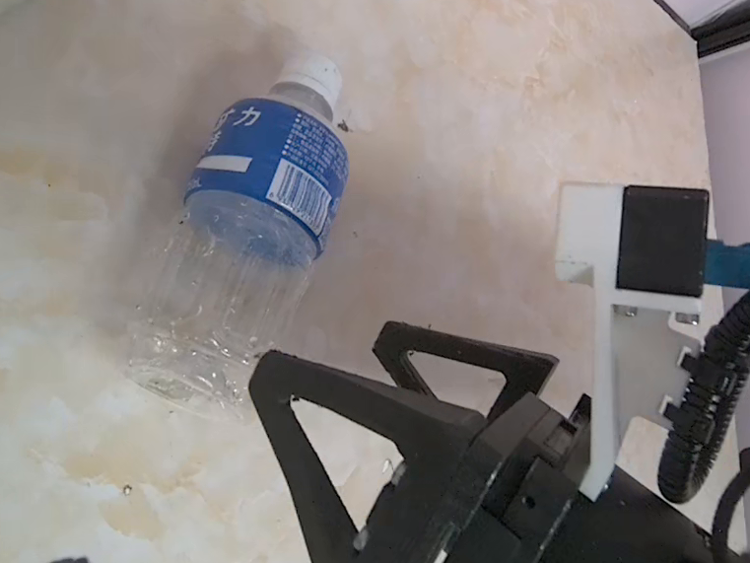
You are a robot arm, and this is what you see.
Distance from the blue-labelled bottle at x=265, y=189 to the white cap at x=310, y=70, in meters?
~0.075 m.
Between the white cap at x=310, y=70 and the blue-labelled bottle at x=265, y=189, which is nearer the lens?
The blue-labelled bottle.
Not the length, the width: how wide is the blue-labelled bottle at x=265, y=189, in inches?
~2.4 in.
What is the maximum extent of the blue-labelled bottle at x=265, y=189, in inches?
~6.4 in.
